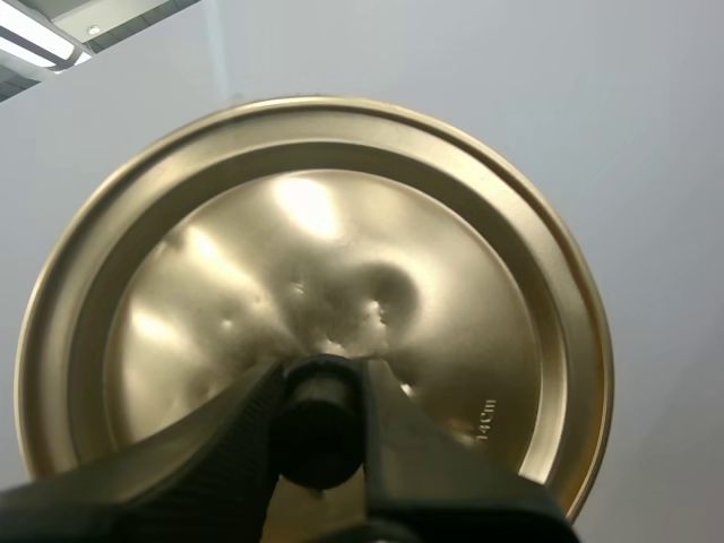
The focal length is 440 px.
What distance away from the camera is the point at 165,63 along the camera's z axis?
36.4cm

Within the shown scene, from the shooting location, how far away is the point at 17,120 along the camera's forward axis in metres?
0.36

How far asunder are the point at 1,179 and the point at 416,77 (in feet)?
1.19

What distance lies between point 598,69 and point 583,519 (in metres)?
0.44

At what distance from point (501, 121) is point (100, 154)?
0.34m

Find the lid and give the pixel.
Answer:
[317, 261]

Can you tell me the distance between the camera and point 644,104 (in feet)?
1.23

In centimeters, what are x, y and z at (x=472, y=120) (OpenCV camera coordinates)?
(8.7, -12.8, 37.4)

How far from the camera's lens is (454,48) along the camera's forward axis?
0.37m

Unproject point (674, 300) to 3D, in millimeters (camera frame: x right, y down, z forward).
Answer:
(285, 28, 407)

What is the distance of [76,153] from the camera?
1.211 ft

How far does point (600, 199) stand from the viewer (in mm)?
381

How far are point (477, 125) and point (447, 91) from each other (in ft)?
0.13

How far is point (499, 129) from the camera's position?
374 mm

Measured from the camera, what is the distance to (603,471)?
0.44m
